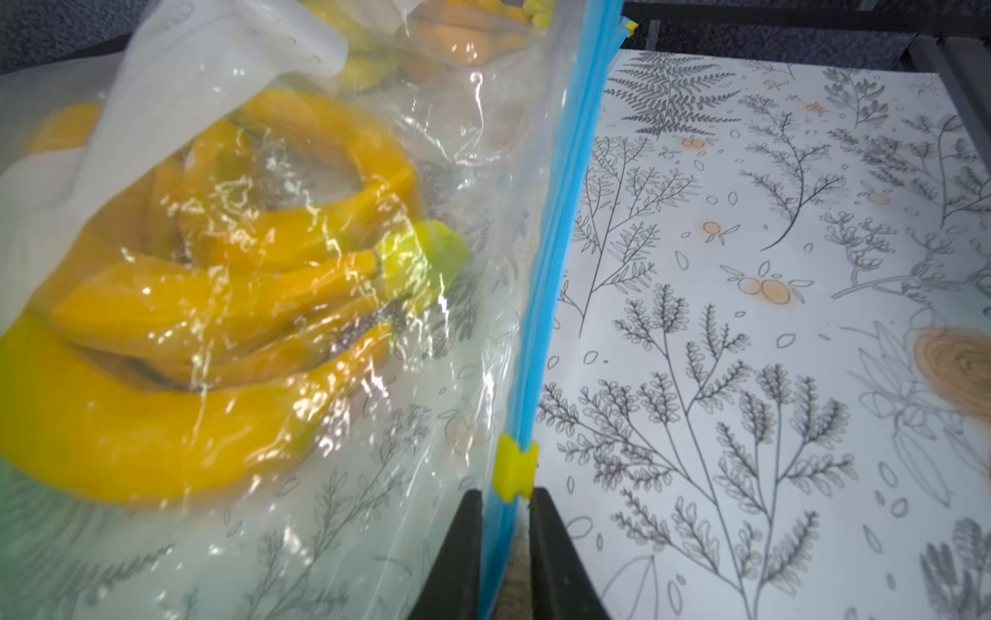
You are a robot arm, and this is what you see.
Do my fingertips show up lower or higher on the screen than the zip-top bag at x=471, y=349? lower
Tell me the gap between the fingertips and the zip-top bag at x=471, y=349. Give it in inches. 2.4
